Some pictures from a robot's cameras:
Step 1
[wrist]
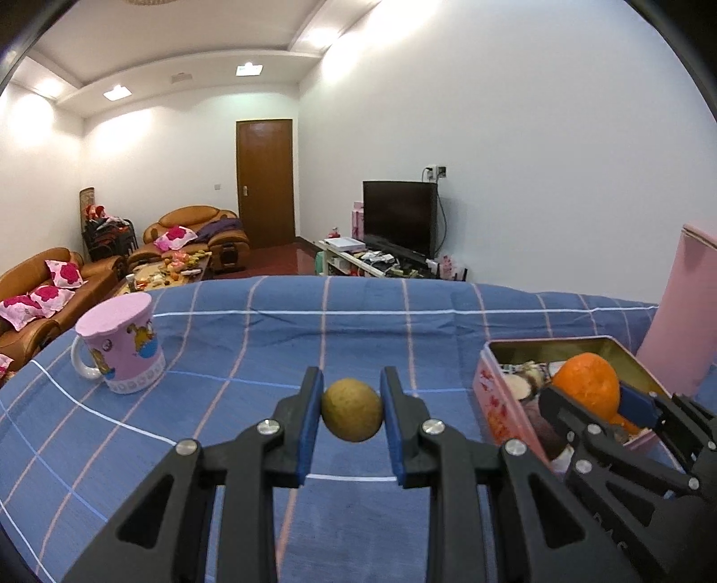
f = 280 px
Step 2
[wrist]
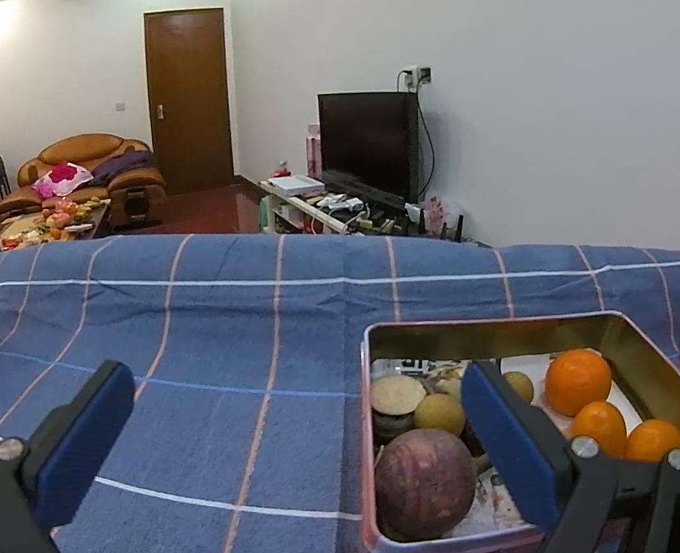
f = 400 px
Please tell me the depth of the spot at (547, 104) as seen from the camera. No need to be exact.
104 cm
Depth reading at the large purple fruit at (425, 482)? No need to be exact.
14 cm
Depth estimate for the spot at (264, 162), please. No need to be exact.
346 cm
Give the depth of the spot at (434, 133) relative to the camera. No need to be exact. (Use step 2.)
153 cm
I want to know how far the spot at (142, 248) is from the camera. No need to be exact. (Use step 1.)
256 cm
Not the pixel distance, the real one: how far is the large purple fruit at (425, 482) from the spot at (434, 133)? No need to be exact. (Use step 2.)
159 cm
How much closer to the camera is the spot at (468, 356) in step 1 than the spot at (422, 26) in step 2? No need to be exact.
113 cm
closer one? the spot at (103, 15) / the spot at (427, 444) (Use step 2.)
the spot at (427, 444)
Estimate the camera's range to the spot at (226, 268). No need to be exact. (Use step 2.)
31 cm
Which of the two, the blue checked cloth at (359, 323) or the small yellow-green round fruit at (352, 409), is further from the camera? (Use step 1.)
the blue checked cloth
